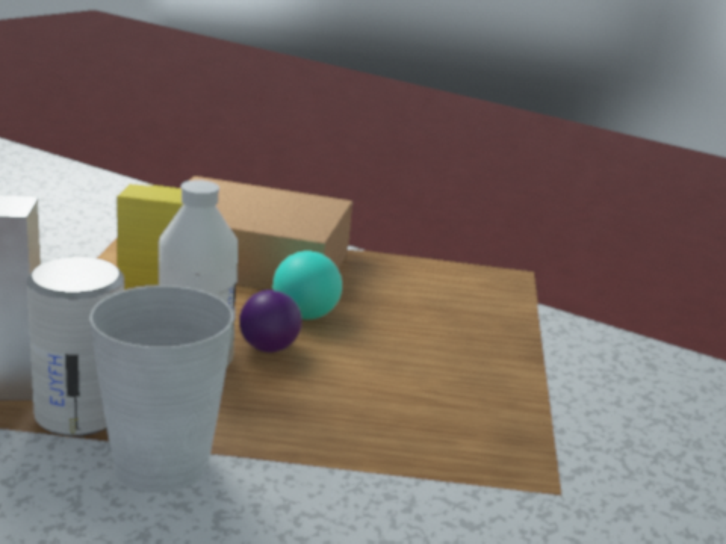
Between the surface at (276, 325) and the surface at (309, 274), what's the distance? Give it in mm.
80 mm.

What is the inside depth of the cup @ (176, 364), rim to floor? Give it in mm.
122 mm.

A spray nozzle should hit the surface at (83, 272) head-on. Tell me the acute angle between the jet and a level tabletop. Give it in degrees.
90°.

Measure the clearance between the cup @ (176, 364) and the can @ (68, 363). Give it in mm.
16 mm.

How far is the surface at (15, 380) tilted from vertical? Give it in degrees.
0°.

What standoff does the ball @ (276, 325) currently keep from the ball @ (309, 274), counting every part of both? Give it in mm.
17 mm.

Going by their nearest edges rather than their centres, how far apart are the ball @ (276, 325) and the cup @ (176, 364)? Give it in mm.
131 mm.

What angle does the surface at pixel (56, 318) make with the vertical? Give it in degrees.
0°.

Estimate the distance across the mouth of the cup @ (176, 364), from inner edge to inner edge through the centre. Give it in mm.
91 mm.

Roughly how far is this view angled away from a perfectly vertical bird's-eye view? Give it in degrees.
66°.

